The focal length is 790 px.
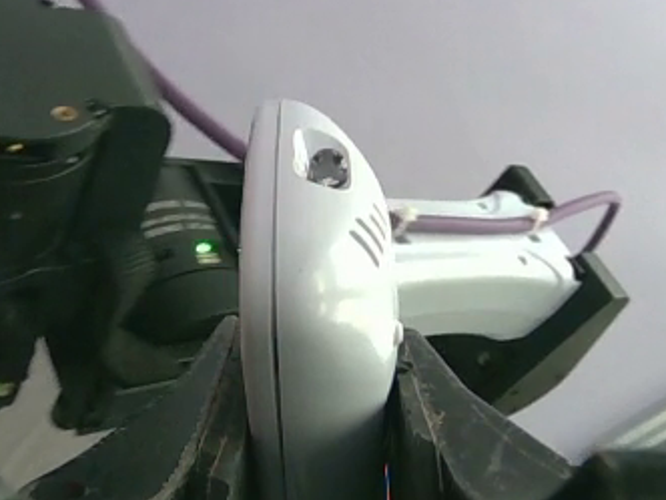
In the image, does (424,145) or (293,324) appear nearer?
(293,324)

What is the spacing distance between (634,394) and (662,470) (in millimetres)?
988

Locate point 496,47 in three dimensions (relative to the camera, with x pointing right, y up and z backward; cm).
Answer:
(18.0, 22.3, -86.0)

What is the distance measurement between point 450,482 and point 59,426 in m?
0.19

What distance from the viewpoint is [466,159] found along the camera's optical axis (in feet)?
2.88

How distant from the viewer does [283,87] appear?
0.85 meters

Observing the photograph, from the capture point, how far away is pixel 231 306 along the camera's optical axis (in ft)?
0.76

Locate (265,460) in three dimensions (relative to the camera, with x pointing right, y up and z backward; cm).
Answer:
(-0.8, -2.6, -9.7)

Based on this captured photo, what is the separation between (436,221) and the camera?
1.103ft

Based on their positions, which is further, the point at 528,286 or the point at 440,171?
the point at 440,171

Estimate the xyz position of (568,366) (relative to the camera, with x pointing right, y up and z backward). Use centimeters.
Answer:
(13.0, -6.4, -43.3)

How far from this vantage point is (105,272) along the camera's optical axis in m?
0.21

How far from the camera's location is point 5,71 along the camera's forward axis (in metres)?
0.16

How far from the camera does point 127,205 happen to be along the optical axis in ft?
0.65

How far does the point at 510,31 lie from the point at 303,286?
0.83m

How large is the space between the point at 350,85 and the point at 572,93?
0.25 meters

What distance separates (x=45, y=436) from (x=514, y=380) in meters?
0.45

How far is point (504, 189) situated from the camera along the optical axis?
416 millimetres

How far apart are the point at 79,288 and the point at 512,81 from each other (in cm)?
73.2

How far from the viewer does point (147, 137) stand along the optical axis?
0.599 ft

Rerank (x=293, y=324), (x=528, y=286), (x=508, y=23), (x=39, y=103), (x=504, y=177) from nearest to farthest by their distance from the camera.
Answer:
(x=293, y=324) → (x=39, y=103) → (x=528, y=286) → (x=504, y=177) → (x=508, y=23)

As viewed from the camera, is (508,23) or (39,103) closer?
(39,103)

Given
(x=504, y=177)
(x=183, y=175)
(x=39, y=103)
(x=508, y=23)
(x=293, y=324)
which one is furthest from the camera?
(x=508, y=23)
